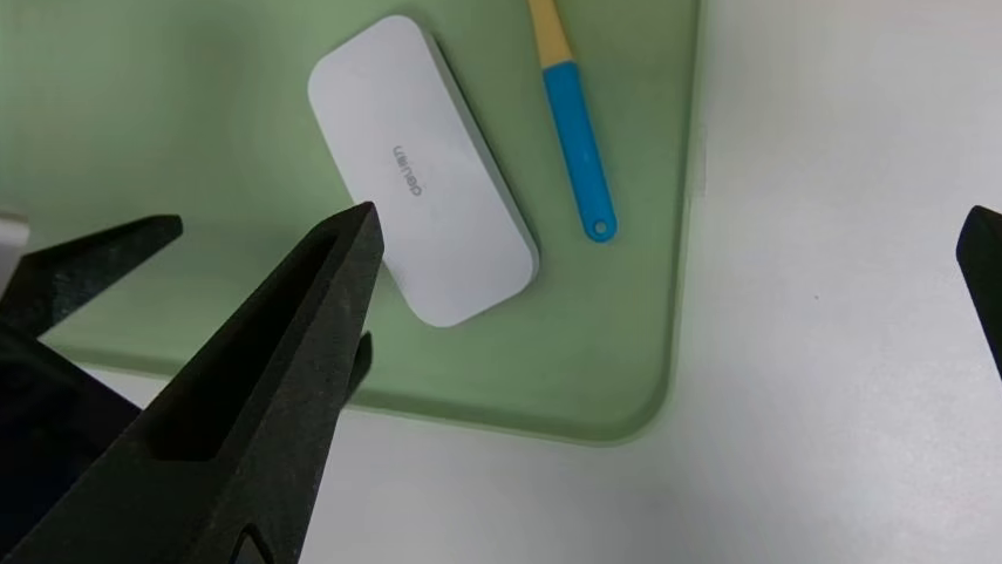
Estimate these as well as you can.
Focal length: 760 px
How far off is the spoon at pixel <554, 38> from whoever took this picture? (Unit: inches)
12.8 inches
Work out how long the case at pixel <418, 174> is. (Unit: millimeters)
131 millimeters
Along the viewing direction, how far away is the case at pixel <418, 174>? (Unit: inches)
12.6 inches
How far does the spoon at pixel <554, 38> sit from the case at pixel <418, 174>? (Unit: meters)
0.082 meters
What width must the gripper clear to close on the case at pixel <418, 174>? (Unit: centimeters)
6.0 centimeters
